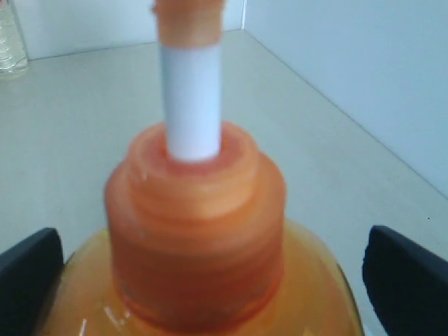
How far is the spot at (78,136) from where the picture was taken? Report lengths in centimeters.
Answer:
45.9 cm
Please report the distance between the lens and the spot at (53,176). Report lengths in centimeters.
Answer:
40.5 cm
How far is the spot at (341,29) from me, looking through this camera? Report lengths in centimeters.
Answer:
49.3 cm
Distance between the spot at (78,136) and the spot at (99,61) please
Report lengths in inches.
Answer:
8.3 in
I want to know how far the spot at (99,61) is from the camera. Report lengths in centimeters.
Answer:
61.3 cm
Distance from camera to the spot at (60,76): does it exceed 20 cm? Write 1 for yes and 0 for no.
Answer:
1
